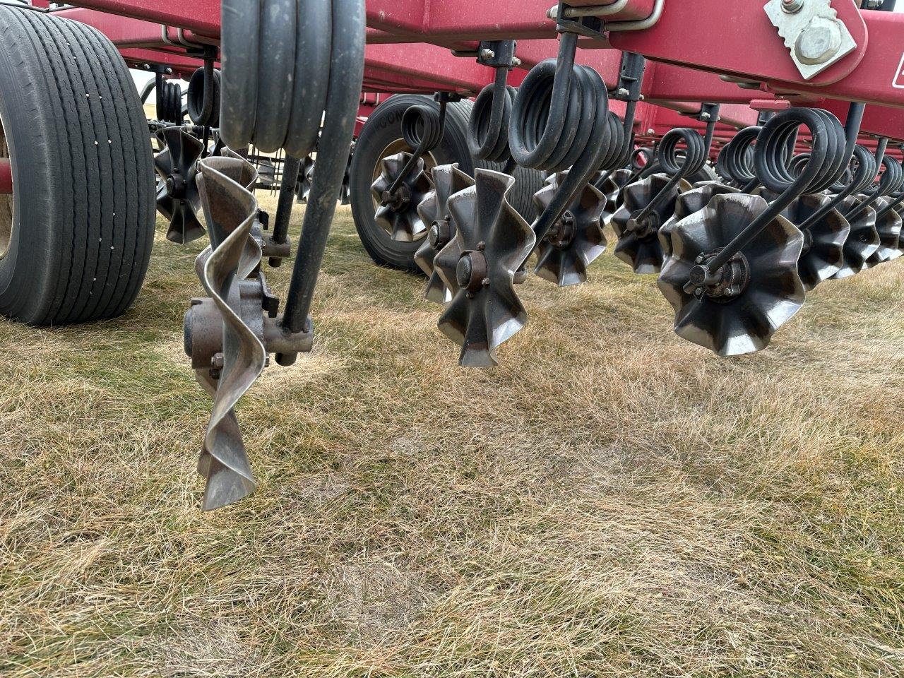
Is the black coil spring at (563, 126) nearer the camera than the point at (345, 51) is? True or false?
False.
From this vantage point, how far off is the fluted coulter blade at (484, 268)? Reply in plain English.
The depth of the fluted coulter blade at (484, 268) is 2.52 metres.
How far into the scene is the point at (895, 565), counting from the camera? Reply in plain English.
The point at (895, 565) has a depth from the camera of 2.37 metres.
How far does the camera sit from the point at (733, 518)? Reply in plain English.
Relative to the camera, the point at (733, 518) sits at a depth of 2.50 metres.
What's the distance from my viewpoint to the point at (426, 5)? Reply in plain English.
The point at (426, 5) has a depth from the camera of 2.87 metres.
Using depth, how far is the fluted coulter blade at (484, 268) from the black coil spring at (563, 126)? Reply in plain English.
Straight-line distance, the fluted coulter blade at (484, 268) to the black coil spring at (563, 126): 0.40 metres.
